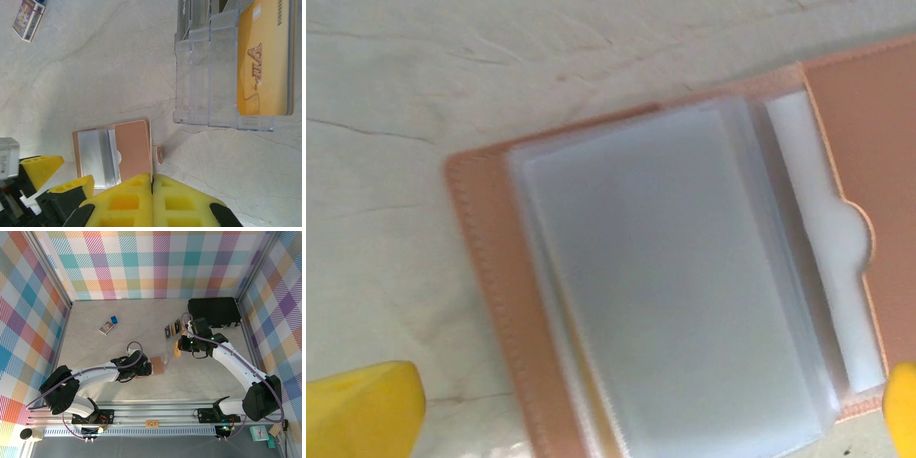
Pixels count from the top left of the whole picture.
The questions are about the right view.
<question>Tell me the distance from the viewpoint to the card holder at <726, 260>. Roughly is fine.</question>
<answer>12 cm</answer>
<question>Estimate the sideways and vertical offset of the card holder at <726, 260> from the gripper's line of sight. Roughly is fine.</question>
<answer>2 cm right; 1 cm up</answer>
